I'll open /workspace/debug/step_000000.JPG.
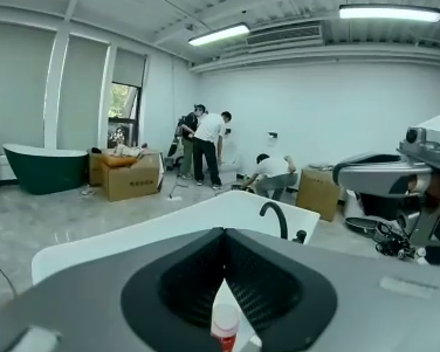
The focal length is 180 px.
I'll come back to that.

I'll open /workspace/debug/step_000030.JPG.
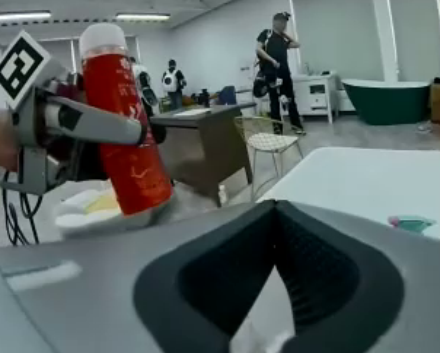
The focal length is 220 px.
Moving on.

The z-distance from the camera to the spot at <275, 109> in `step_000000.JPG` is 3.1 m.
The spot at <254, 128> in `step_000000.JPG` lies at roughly 3.4 m from the camera.
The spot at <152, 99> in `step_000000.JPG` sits 3.3 m from the camera.
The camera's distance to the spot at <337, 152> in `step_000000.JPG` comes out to 2.6 m.
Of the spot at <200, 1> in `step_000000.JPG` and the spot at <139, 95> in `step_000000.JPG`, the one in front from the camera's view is the spot at <200, 1> in `step_000000.JPG`.
